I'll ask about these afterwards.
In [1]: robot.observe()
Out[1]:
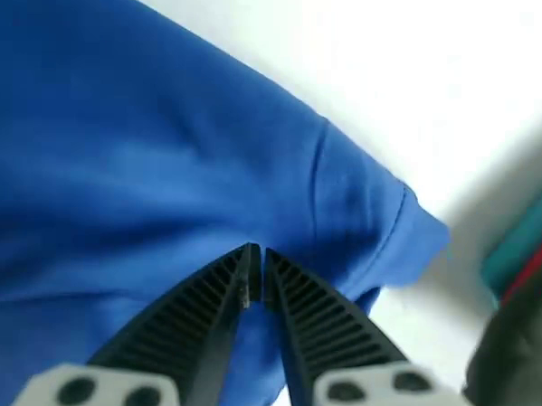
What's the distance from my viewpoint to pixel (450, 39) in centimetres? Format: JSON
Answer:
{"value_cm": 15.6}
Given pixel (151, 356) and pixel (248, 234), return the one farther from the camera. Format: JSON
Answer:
{"value": "pixel (248, 234)"}
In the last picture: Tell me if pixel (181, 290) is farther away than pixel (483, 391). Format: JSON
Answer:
{"value": false}
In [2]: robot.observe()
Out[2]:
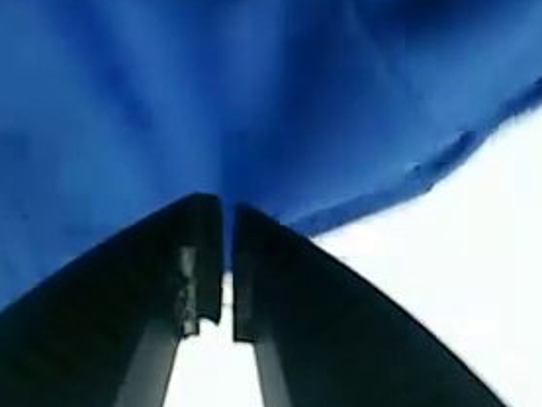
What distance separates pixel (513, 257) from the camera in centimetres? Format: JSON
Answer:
{"value_cm": 18.6}
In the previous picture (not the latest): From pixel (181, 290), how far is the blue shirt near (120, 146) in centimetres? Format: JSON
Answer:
{"value_cm": 7.3}
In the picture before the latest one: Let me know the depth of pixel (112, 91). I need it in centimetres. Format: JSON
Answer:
{"value_cm": 15.1}
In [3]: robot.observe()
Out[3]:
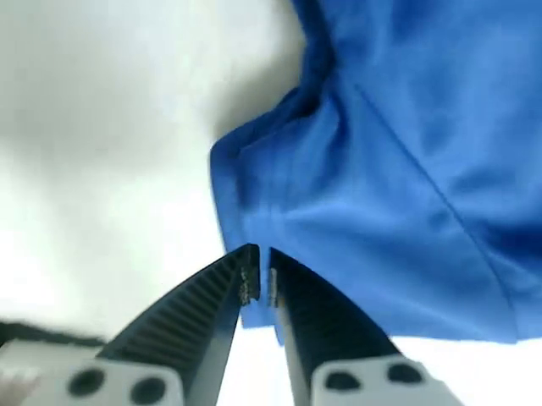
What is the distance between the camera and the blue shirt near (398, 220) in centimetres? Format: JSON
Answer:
{"value_cm": 14.9}
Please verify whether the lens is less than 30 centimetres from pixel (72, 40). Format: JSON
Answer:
{"value": true}
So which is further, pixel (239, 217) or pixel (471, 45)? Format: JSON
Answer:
{"value": "pixel (239, 217)"}
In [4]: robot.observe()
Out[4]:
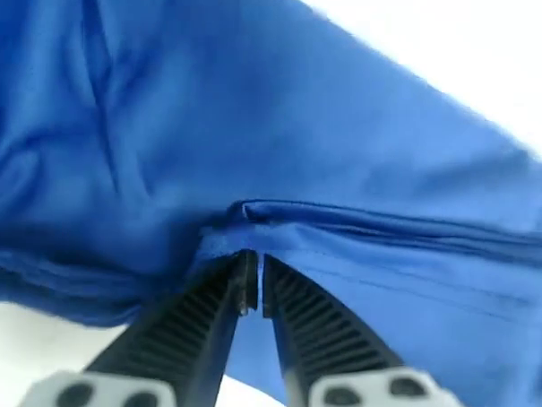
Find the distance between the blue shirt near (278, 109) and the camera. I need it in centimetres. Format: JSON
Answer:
{"value_cm": 13.9}
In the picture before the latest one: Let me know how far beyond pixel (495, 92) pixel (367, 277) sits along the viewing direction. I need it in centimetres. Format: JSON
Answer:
{"value_cm": 2.8}
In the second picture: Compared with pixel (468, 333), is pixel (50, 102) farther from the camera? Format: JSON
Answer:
{"value": false}
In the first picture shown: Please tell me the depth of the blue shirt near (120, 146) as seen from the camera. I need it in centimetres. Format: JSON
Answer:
{"value_cm": 15.5}
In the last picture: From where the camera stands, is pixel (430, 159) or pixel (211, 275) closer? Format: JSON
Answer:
{"value": "pixel (211, 275)"}
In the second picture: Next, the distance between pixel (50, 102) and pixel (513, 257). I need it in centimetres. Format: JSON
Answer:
{"value_cm": 9.9}
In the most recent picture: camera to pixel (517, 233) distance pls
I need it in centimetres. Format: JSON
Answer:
{"value_cm": 14.5}
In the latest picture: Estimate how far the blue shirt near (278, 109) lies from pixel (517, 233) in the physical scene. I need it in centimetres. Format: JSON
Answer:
{"value_cm": 9.7}
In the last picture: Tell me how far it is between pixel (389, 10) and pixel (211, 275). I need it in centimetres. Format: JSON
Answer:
{"value_cm": 10.6}
